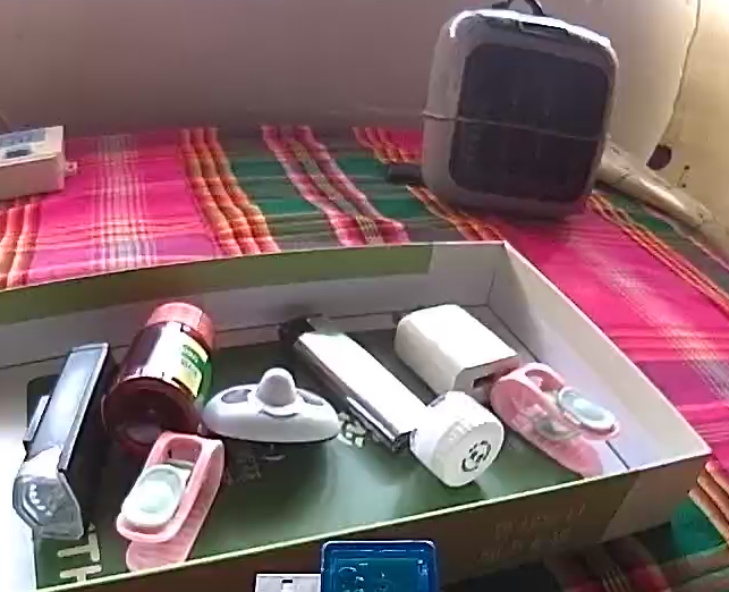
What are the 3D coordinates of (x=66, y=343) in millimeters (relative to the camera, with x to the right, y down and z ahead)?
(-118, 14, 260)

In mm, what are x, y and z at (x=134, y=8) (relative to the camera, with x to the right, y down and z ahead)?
(-188, -255, 538)

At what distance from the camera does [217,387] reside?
0.256 m

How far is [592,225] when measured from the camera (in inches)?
19.08

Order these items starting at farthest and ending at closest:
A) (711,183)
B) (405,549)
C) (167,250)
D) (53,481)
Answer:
(711,183) > (167,250) > (53,481) > (405,549)

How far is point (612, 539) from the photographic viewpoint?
0.215 meters

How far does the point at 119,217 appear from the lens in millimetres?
391

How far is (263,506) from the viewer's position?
20.8cm

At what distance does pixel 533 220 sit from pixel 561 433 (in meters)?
0.250

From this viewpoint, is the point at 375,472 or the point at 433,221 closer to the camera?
the point at 375,472

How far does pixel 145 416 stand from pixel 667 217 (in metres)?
0.469

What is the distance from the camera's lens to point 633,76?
644 millimetres

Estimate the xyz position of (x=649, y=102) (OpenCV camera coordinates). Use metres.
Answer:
(0.276, -0.208, 0.646)

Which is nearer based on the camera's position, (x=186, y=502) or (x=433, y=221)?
(x=186, y=502)

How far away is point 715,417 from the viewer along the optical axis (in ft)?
0.957

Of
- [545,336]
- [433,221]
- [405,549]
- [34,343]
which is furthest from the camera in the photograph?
[433,221]

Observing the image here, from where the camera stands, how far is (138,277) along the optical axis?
264 millimetres

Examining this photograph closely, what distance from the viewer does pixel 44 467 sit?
17.5cm

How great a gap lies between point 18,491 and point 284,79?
1.587ft

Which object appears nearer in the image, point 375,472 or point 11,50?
point 375,472

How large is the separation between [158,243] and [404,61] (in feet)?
1.107

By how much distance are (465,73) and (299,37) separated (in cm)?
22.2

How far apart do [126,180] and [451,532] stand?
0.355m
